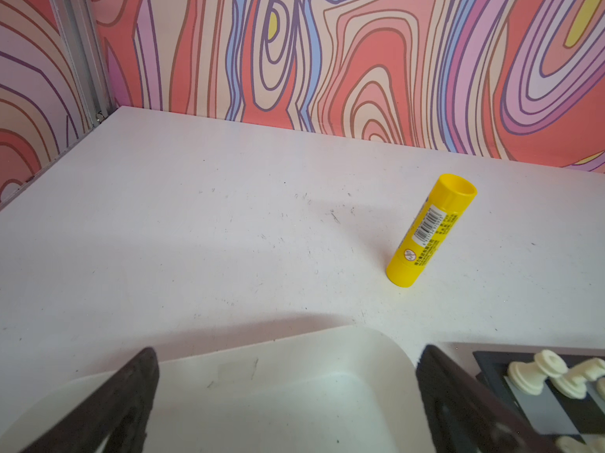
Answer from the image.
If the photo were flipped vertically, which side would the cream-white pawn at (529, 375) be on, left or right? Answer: Right.
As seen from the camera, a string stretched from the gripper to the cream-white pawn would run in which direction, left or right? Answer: Right.
